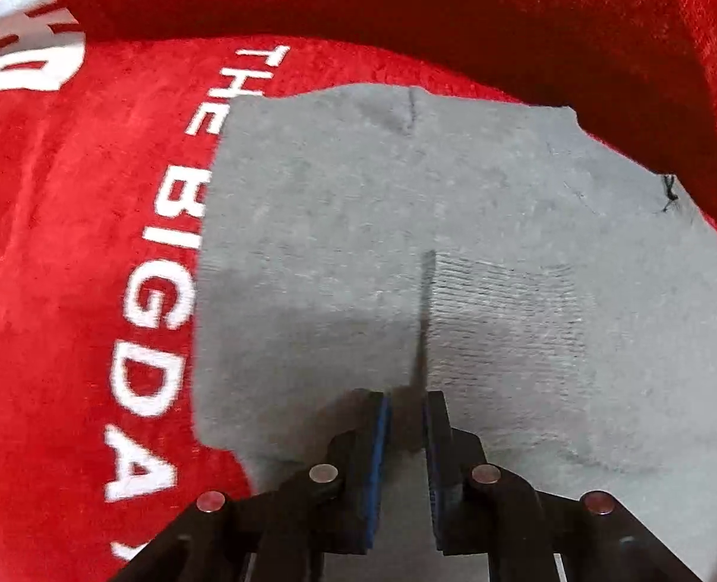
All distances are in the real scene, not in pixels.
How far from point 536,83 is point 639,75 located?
0.068 m

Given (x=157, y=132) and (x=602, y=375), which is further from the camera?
(x=157, y=132)

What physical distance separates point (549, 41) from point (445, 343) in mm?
178

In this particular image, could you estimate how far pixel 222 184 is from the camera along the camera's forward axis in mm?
140

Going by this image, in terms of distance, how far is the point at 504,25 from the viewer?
149mm

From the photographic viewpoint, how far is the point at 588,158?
7.39 inches

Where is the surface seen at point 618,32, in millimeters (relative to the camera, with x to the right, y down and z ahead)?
(131, -143, 121)

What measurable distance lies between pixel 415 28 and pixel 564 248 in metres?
0.150

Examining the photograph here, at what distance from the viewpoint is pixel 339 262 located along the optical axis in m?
0.134

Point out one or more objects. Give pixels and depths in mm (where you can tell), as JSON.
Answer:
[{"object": "red cover", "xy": [76, 260]}, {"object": "small grey knit garment", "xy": [462, 236], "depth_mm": 140}]

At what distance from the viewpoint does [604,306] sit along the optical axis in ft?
0.452

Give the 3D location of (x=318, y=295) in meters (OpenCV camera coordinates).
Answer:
(-0.014, 0.002, 0.128)

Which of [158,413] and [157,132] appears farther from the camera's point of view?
[157,132]

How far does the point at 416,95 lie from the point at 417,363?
0.449 feet

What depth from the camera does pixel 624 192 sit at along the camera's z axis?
0.615 ft

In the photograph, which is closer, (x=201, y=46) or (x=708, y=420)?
(x=708, y=420)

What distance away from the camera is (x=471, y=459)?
80mm

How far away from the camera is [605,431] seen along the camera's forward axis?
11.8cm
